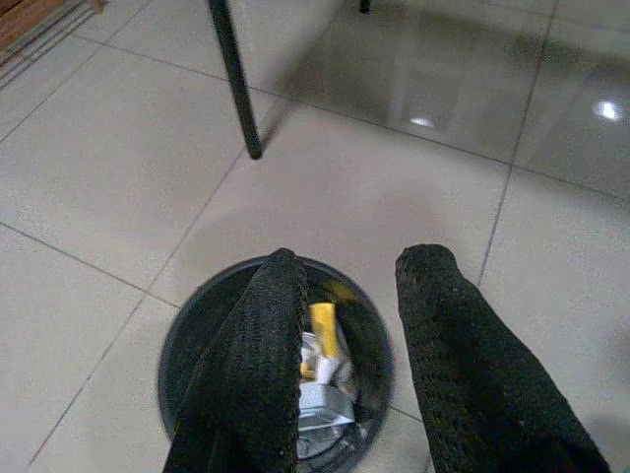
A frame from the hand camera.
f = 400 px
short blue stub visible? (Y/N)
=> N
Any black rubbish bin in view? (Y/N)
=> Y
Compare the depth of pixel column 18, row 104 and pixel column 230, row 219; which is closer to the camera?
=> pixel column 230, row 219
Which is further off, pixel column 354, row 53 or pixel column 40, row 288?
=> pixel column 354, row 53
